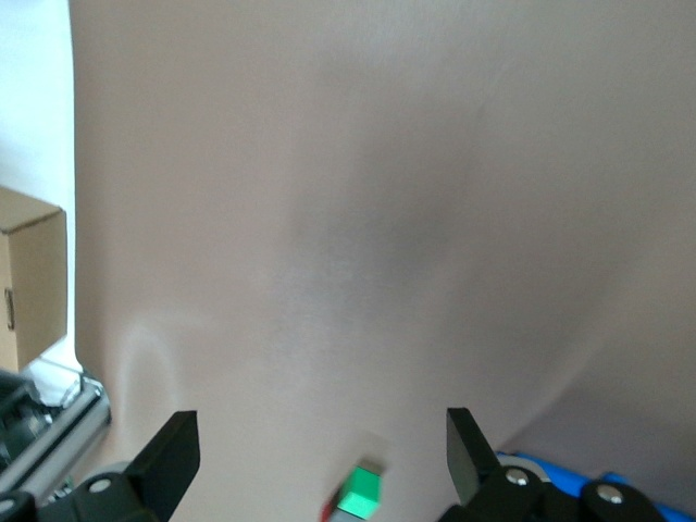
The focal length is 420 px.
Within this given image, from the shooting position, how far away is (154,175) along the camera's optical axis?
36.4cm

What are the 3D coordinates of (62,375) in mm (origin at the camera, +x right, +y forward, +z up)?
(-343, 495, -134)

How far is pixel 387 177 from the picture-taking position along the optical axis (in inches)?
13.48

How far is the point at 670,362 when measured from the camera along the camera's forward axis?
38.7 centimetres

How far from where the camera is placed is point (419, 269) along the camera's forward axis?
0.38 m

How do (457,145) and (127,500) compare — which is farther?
(457,145)

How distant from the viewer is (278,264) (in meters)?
0.39

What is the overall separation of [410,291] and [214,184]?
19.8 cm

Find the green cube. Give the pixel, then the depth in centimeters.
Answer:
(361,493), 48.9 centimeters

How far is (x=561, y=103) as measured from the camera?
0.991 ft

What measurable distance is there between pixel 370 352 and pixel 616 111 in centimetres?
29.2

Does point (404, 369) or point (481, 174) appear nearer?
point (481, 174)

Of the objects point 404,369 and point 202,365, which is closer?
point 404,369

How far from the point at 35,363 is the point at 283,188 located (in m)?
0.38

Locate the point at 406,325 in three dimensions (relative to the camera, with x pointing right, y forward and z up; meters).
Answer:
(0.053, 0.406, -0.061)

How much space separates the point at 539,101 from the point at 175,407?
19.26 inches

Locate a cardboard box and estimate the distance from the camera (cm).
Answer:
(30, 288), 38.5 cm

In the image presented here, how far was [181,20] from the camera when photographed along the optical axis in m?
0.30

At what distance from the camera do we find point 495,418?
44.6 centimetres
